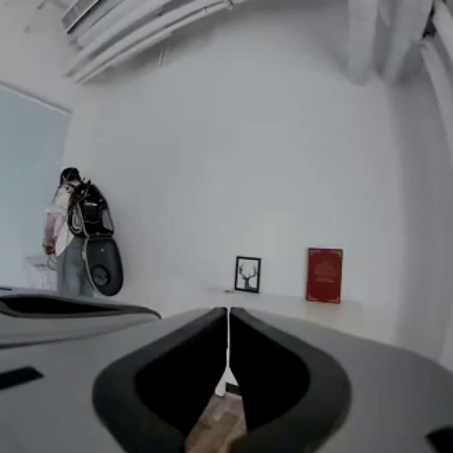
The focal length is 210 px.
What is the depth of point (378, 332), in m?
0.830
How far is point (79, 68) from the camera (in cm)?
177.7
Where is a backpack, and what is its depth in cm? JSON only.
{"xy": [81, 234], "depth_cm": 129.2}
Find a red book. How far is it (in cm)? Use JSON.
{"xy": [324, 275], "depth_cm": 95.3}
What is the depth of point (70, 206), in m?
1.340
